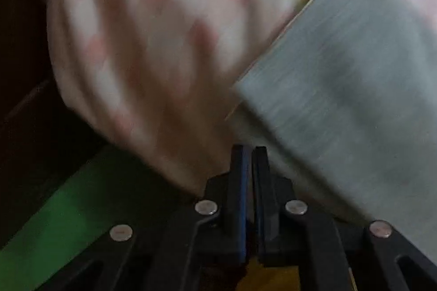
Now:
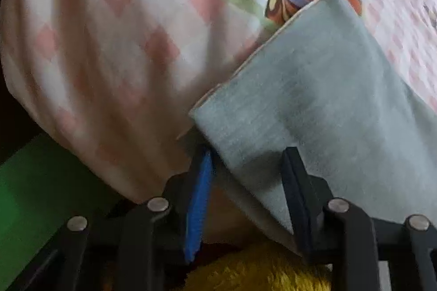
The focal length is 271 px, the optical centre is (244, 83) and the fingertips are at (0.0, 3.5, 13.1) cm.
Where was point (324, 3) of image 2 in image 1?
out of view
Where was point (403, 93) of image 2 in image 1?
out of view
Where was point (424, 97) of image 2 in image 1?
out of view
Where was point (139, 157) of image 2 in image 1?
[195, 145]
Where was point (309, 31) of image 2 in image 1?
[338, 0]
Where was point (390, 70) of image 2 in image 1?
[428, 32]
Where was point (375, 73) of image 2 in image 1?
[411, 35]
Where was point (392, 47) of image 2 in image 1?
[429, 11]
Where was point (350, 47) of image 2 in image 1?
[382, 12]
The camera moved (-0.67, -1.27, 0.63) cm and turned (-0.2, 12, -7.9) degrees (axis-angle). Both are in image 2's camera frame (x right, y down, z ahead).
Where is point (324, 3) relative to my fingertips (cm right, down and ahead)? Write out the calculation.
Same point in image 1: out of view, so can't triangulate
Depth ≈ 15.3 cm
Right of the camera ≈ 4.8 cm
Down from the camera ≈ -4.8 cm
From the fingertips = (right, down, depth) - fingertips = (4.8, -4.8, 15.3) - (0.0, 3.5, 13.1) = (4.8, -8.3, 2.2) cm
Between the fingers? no
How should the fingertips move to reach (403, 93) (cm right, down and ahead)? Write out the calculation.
Same point in image 1: out of view, so can't triangulate
Depth ≈ 16.9 cm
Right of the camera ≈ 11.3 cm
Down from the camera ≈ 0.7 cm
From the fingertips = (right, down, depth) - fingertips = (11.3, 0.7, 16.9) - (0.0, 3.5, 13.1) = (11.3, -2.8, 3.8) cm
Between the fingers? no
